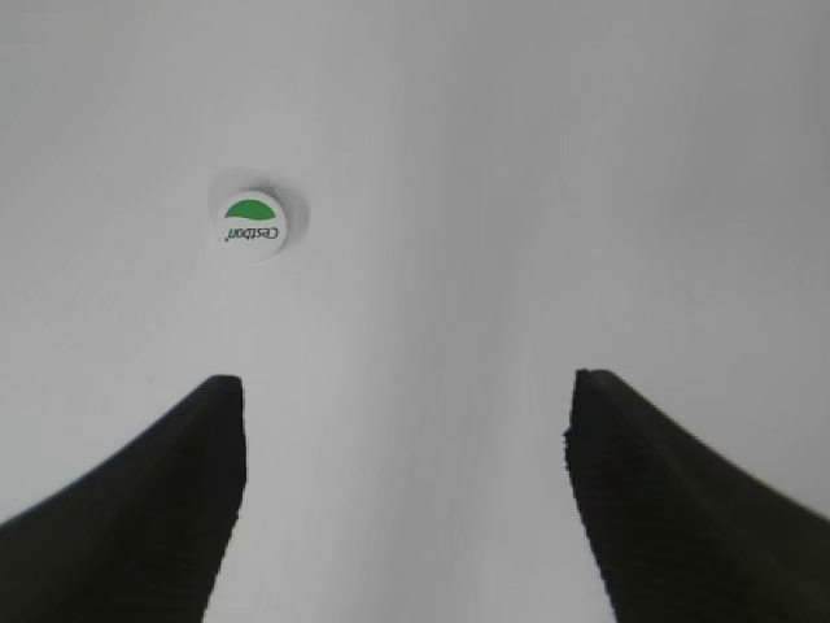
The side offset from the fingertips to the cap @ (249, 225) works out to 6.8 cm left.
